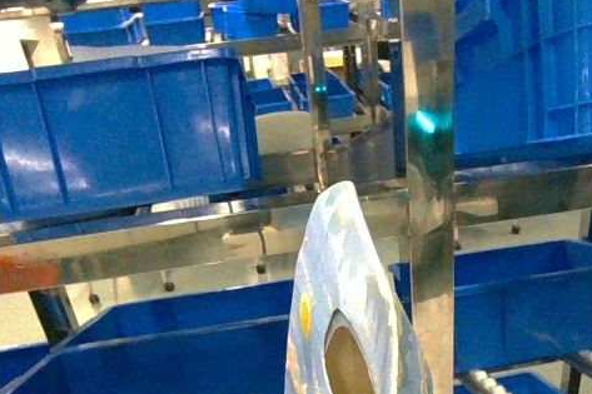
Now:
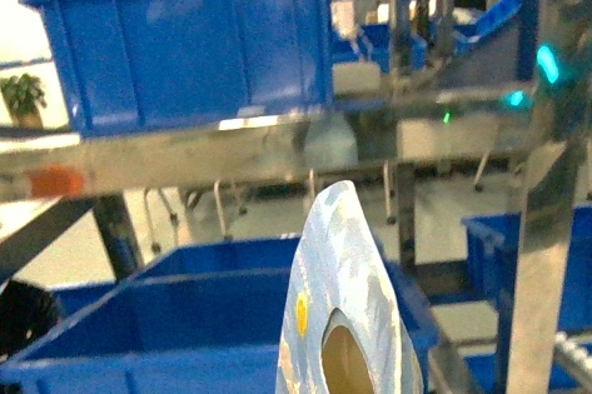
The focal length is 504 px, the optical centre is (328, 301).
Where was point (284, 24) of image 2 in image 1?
[201, 108]
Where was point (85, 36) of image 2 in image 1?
[6, 122]
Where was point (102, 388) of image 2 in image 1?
out of view
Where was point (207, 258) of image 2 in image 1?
[144, 316]
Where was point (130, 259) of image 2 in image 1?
[63, 319]
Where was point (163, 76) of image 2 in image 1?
[85, 157]
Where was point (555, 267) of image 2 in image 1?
[447, 331]
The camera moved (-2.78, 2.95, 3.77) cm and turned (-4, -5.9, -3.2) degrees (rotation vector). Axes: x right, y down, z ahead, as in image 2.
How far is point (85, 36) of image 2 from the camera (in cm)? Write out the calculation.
In image 1: (6, 122)
Lens distortion: small
Without the rotation = (6, 122) rotated by (4, 5.9, 3.2) degrees = (78, 77)
Shift in y = 77 - 36 = 41 px
Pixels from centre = 77 - 301 = -224 px
Depth = (focal length · move down - pixels from centre · move ahead) / shift = (504 · 2.95 - (-224) · 3.77) / 41 = (1486.8 - (-844.48)) / 41 = 2331.28 / 41 = 56.9 cm
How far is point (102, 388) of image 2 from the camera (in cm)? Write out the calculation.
In image 1: out of view, so can't triangulate
Estimated depth ≈ 53.5 cm
